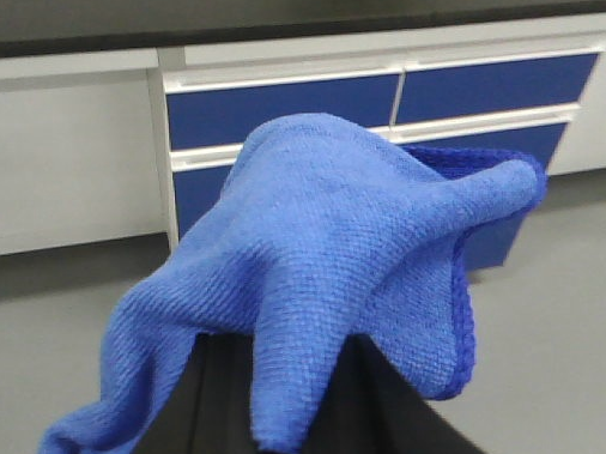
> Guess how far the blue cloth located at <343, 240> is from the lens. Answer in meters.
0.106 meters
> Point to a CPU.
Not in view
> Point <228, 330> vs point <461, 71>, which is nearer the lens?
Point <228, 330>
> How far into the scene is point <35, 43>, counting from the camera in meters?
0.791 meters
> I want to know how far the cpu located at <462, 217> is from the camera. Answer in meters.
No cpu visible
